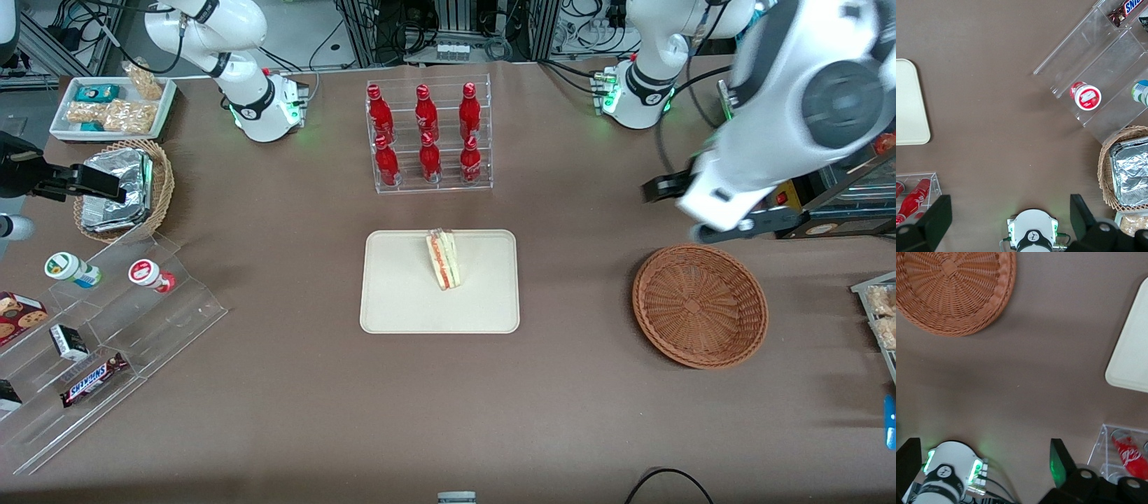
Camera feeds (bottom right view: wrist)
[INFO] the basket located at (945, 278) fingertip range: 17.3 inches.
